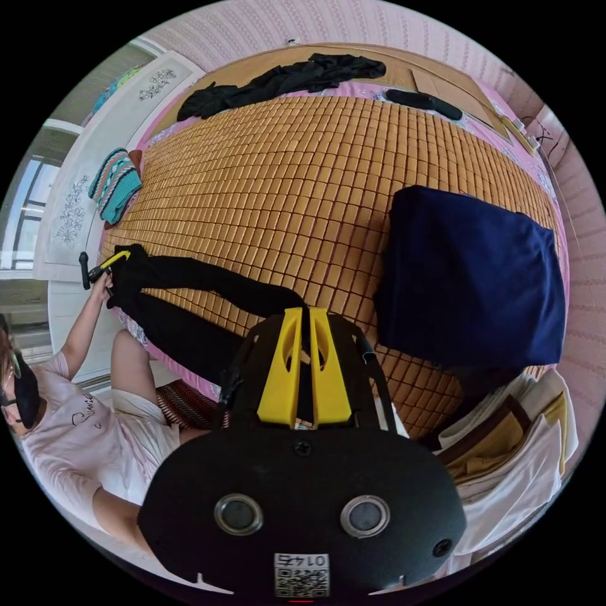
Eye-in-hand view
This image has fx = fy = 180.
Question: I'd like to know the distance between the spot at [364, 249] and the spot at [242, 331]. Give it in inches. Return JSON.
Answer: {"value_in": 9.3}

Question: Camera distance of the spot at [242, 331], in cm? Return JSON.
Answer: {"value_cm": 29.3}

